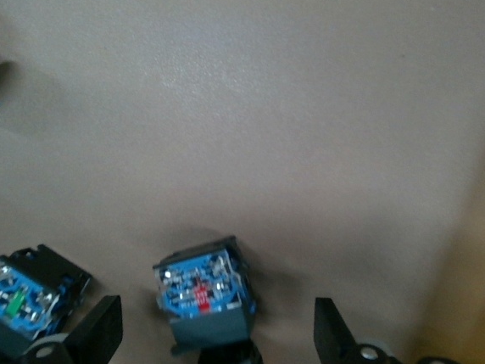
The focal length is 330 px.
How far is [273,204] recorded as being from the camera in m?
0.16

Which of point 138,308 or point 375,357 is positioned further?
point 138,308

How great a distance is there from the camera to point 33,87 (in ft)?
0.54

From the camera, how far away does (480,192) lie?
5.68 inches

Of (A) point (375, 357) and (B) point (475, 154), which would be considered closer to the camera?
(A) point (375, 357)

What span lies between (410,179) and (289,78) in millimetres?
72

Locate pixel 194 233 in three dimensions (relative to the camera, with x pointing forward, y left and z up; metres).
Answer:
(0.160, 0.023, -0.025)

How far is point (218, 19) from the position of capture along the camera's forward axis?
154mm

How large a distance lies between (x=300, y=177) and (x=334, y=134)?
0.03 m

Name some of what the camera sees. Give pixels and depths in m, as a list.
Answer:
- blue relay (205,299): 0.134 m

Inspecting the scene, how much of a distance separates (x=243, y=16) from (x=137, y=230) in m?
0.12

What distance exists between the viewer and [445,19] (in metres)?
0.14

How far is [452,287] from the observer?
147 millimetres

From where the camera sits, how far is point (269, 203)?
15.6cm

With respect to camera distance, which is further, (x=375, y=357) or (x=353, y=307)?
(x=353, y=307)

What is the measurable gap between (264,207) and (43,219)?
0.11 m

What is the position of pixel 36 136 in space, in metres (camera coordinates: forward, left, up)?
(0.167, 0.105, 0.023)

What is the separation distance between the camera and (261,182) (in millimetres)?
156
